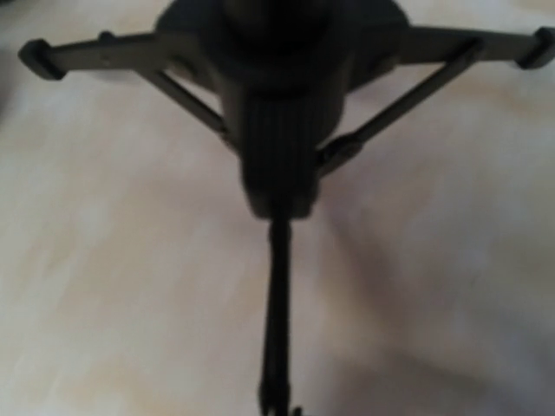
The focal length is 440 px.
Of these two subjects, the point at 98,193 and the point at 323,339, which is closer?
the point at 323,339

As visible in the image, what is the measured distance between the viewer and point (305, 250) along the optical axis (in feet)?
0.44

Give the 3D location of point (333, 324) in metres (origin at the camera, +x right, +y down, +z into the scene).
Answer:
(0.017, 0.033, 0.124)

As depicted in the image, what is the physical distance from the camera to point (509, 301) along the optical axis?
11.6 cm

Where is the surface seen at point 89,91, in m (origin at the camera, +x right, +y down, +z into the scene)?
(-0.078, -0.050, 0.177)

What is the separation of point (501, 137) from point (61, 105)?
17.4 cm

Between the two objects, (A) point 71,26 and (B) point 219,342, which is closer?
(B) point 219,342

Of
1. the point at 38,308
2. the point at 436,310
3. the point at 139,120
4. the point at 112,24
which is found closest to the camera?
the point at 436,310

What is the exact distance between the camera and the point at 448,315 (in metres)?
0.12

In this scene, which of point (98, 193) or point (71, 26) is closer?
point (98, 193)

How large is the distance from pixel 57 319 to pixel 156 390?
0.04m

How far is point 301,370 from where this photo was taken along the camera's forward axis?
0.12m

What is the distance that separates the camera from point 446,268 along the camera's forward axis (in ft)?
0.41

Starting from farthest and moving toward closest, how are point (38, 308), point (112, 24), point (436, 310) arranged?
1. point (112, 24)
2. point (38, 308)
3. point (436, 310)

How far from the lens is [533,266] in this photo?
11.8 centimetres

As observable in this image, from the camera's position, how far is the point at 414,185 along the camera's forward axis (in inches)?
5.31

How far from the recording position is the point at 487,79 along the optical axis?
0.14 m

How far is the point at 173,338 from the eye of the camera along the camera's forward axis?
0.430 feet

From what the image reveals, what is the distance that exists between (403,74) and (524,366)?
0.10 meters

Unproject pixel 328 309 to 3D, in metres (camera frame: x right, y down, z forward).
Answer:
(0.016, 0.029, 0.126)

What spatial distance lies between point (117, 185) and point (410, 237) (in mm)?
103

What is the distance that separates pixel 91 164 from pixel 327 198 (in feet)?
0.30

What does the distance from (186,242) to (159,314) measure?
0.081 feet
